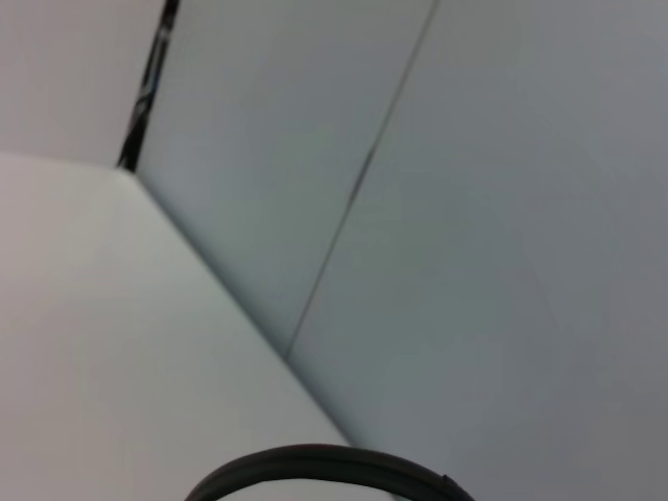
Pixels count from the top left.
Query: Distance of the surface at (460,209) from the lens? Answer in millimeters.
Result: 439 millimeters
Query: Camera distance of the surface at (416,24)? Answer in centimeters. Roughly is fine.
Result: 47 centimeters
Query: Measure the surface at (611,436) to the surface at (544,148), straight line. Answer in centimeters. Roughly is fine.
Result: 17 centimeters
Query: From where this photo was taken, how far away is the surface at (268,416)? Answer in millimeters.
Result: 505 millimeters
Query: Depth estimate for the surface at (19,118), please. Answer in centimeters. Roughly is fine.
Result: 72 centimeters
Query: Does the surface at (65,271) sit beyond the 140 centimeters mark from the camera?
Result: no
